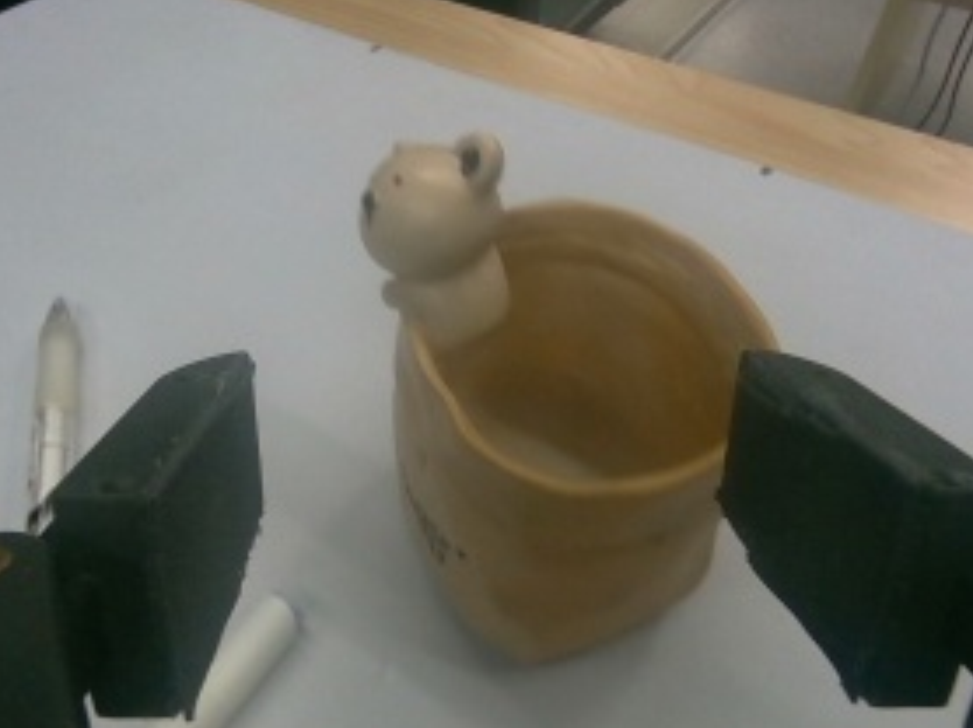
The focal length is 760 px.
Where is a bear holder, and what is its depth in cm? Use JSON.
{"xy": [582, 323], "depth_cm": 18.7}
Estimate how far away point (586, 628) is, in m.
0.16
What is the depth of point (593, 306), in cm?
18.2
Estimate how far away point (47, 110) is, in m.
0.35
